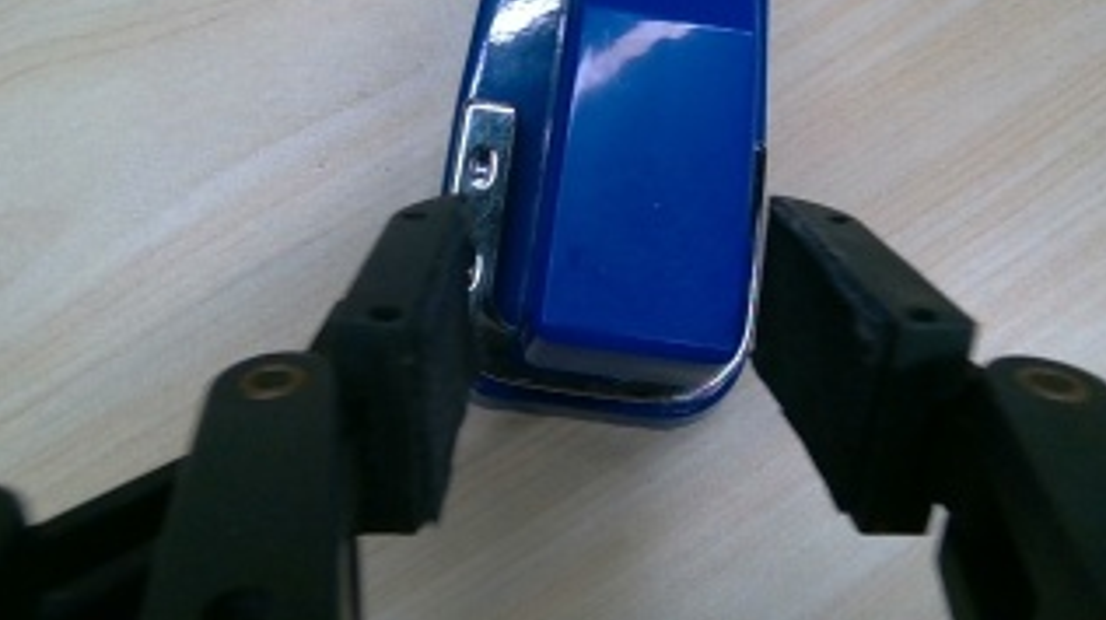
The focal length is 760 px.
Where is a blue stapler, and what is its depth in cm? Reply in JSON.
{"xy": [607, 148], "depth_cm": 10.2}
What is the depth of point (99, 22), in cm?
14.5
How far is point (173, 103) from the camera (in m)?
0.143
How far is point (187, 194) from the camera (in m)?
0.141
